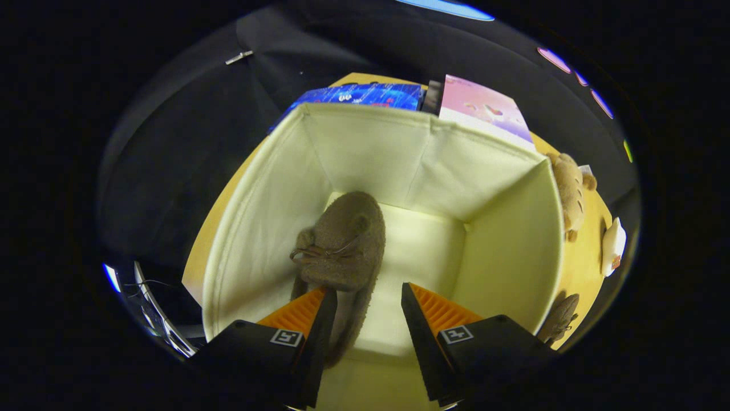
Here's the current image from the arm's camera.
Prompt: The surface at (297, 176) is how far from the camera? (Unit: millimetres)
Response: 142 mm

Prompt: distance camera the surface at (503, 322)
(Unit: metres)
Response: 0.06 m

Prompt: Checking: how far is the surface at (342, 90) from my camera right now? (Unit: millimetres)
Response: 298 mm

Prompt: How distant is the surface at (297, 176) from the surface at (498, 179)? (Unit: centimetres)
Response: 17 cm

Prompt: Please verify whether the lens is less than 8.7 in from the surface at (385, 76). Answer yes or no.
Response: no

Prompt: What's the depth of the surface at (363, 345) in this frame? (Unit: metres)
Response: 0.19 m

